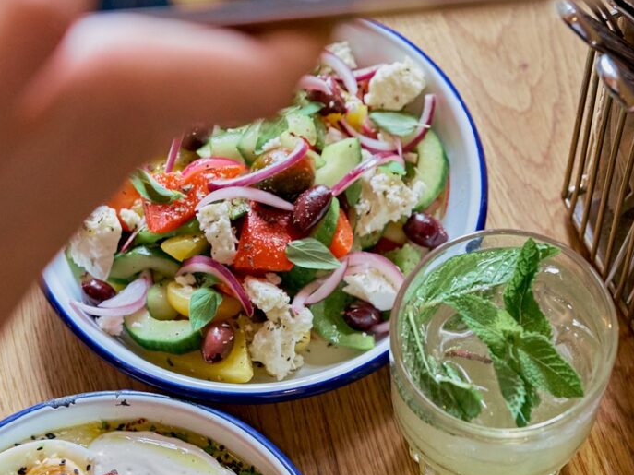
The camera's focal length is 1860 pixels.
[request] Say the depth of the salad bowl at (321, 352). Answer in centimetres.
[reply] 72.2 cm
